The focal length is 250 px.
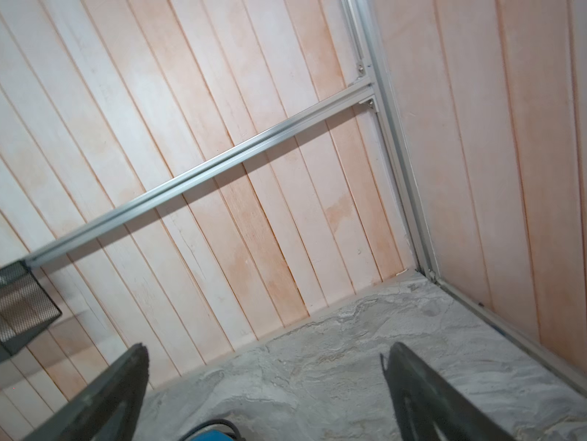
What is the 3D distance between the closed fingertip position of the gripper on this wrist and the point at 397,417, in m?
0.054

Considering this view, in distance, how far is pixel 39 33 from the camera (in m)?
0.381

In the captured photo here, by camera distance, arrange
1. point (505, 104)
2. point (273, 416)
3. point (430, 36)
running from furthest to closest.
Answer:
point (273, 416), point (430, 36), point (505, 104)

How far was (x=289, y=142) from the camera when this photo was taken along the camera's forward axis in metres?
0.498

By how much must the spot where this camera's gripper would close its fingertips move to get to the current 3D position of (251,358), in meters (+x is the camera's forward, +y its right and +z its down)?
(0.429, -0.082, 0.226)

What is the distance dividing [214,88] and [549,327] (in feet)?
2.051

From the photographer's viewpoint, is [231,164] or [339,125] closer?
[231,164]

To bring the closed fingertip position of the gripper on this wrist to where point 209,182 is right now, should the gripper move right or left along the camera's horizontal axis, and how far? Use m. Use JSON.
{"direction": "left", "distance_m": 0.165}

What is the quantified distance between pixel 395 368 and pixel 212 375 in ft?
1.778

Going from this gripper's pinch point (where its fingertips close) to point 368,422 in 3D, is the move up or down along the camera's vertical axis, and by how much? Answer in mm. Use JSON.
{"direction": "down", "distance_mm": 206}

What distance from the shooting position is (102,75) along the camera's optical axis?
0.414 metres

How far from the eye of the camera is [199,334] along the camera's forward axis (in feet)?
1.864

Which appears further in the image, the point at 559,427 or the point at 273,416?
the point at 273,416

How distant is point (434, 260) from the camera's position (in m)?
0.567

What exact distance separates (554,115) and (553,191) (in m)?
0.078

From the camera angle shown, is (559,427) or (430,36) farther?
(430,36)

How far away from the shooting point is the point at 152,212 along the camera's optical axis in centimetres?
48.8

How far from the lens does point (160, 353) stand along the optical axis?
56.4cm

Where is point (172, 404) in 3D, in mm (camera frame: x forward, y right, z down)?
(494, -253, 358)

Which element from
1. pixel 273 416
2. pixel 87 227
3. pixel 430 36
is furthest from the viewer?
pixel 87 227

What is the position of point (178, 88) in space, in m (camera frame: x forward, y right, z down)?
(0.440, -0.220, -0.234)

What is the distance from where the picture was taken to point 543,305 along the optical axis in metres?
0.379

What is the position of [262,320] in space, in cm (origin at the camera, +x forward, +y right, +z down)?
(58.5, -7.7, 22.2)

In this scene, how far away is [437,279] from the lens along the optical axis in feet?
1.862

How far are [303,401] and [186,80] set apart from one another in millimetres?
563

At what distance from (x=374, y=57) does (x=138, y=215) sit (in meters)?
0.507

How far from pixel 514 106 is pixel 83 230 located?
2.208 feet
